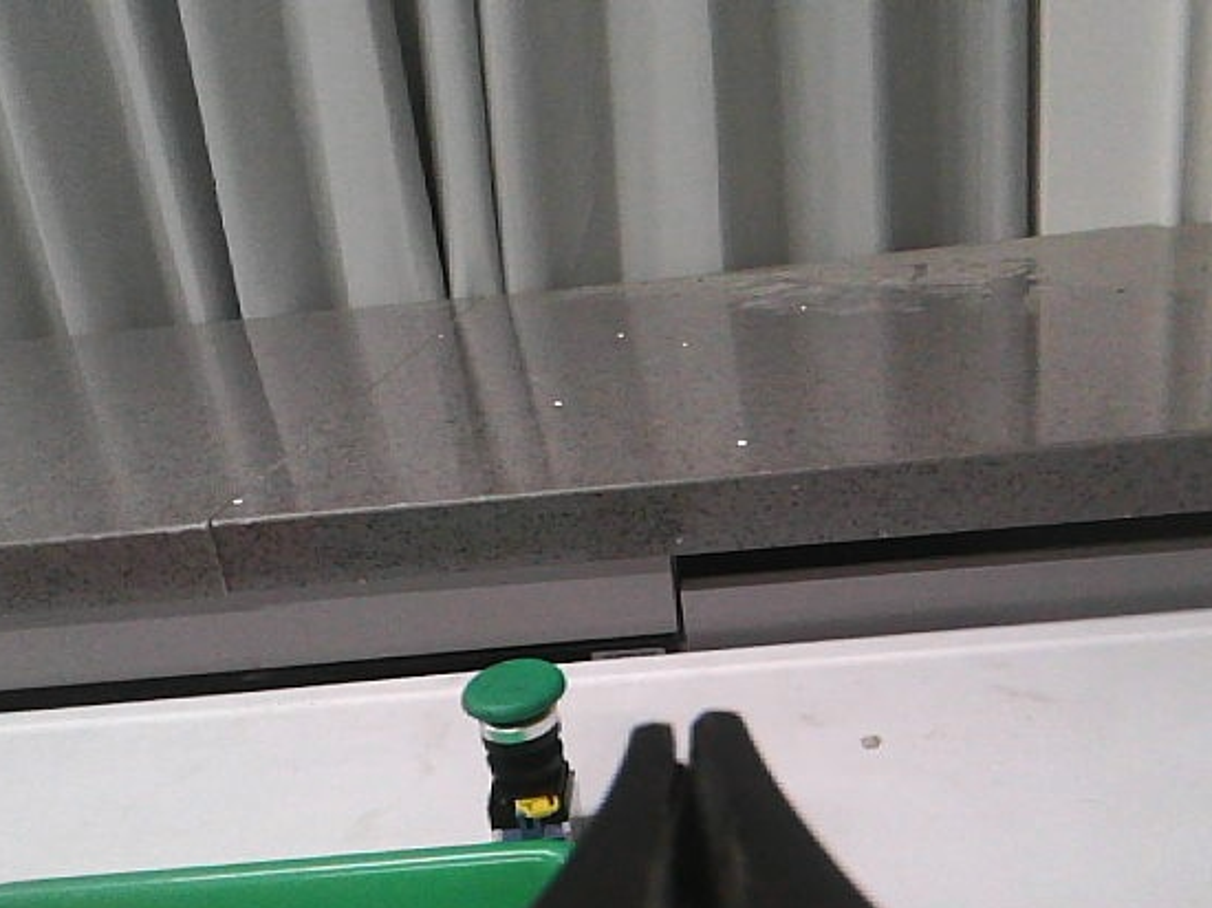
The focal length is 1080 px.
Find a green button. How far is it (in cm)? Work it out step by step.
Position in the image: (514, 693)
Endpoints: (463, 693), (563, 693)
Apparent span = 563 - 463 = 100 px
True span: about 3.7 cm
Depth = focal length * true span / apparent span = 1080 * 3.7 / 100 = 40.0 cm
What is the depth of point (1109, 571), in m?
0.547
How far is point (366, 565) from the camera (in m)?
0.545
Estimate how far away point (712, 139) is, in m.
1.078
